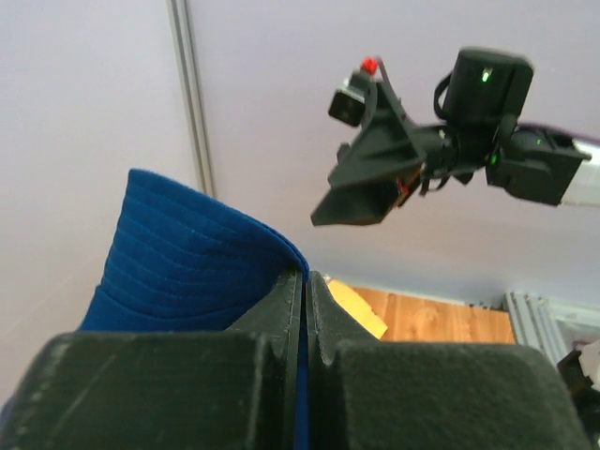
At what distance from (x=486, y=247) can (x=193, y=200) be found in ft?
2.577

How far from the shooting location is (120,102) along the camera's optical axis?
587 mm

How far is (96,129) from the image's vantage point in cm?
54.8

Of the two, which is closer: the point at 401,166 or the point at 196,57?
the point at 401,166

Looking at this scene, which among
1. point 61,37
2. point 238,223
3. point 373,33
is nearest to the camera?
point 238,223

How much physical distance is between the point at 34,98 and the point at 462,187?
72.0cm

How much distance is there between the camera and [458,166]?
382 mm

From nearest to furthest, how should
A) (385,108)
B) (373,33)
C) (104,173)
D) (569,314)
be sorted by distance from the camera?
(385,108), (104,173), (373,33), (569,314)

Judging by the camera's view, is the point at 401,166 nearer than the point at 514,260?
Yes

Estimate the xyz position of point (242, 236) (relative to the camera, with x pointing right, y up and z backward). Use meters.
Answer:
(-0.026, -0.003, -0.149)

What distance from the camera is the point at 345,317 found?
0.304ft

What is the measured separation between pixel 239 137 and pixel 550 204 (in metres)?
0.610

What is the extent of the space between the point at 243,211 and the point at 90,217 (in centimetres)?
39.4

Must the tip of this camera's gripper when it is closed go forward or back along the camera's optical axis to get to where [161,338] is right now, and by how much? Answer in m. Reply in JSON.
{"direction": "back", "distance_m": 0.115}

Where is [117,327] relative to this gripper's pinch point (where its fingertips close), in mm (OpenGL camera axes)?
(-87, -28, -19)

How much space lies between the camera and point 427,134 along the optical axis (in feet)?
1.188

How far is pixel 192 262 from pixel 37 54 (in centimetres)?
46.4

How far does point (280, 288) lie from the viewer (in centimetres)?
11.4

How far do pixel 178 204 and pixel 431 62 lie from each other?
613 millimetres

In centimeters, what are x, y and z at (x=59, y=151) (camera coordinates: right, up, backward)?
(-33.6, 10.5, -49.3)

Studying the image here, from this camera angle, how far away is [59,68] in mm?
475

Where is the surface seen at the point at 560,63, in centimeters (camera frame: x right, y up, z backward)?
(41.2, 26.7, -58.5)

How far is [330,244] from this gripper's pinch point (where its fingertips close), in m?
0.755

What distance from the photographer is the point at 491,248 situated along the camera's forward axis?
0.799 meters

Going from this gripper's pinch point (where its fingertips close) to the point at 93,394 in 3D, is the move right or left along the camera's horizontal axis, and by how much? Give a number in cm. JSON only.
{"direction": "left", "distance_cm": 1.7}

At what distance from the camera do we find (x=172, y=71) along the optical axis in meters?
0.703
